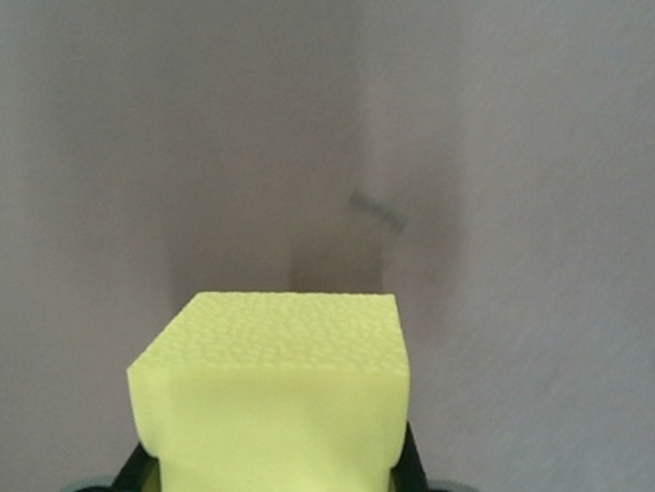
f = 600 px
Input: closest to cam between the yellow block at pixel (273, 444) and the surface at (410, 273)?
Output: That would be the yellow block at pixel (273, 444).
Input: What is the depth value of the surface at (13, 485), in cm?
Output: The depth is 22.7 cm.
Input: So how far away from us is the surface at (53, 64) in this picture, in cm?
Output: Roughly 20.3 cm from the viewpoint.
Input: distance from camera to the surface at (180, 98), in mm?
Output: About 199 mm.
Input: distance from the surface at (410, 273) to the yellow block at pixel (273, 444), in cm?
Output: Somewhere around 8.2 cm.
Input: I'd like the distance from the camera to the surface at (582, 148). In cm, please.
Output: Maybe 18.3 cm.
